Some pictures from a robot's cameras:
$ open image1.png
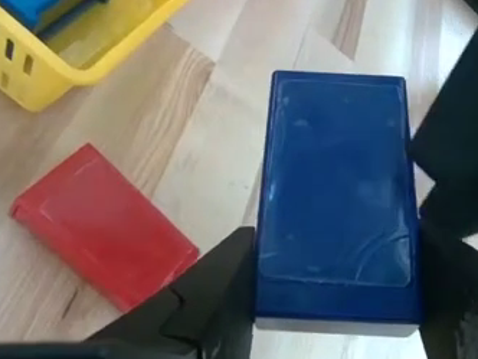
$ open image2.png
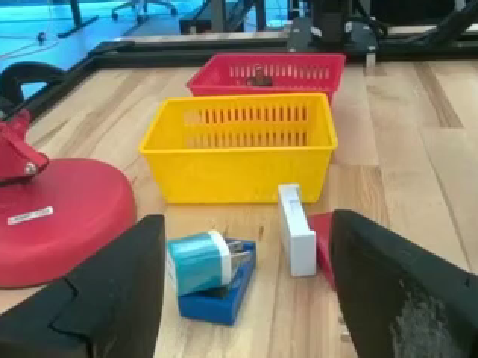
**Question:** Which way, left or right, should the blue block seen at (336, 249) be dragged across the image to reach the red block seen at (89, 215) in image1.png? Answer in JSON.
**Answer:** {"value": "left"}

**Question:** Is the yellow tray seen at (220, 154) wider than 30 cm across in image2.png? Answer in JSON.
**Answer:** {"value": false}

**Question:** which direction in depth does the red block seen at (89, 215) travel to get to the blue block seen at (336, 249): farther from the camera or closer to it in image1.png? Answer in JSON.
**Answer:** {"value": "closer"}

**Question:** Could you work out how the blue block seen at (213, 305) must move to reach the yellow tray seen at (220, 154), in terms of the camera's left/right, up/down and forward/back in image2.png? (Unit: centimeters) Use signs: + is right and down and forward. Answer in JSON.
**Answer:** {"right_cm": 0.7, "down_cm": -8.8, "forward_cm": 8.1}

